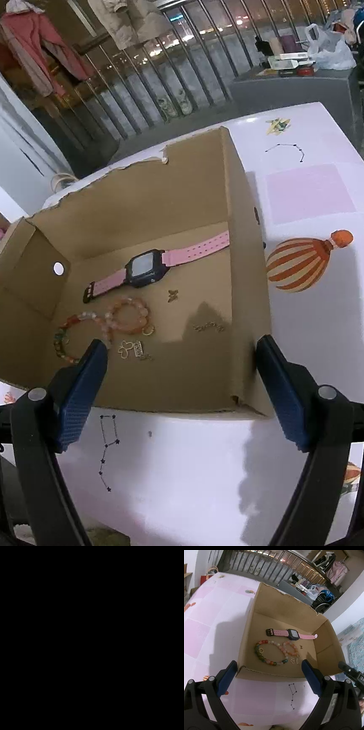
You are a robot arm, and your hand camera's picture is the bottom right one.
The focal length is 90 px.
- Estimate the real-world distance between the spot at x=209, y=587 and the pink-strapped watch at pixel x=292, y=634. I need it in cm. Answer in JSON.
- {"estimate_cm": 40}
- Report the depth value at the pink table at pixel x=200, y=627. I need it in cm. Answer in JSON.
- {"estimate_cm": 16}
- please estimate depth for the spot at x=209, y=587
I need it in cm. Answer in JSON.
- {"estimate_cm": 23}
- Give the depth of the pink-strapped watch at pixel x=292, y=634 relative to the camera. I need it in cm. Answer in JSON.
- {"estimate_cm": 27}
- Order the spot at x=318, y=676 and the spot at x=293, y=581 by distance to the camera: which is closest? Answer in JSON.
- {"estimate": "spot at x=318, y=676"}
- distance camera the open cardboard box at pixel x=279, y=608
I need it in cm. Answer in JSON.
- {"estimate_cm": 26}
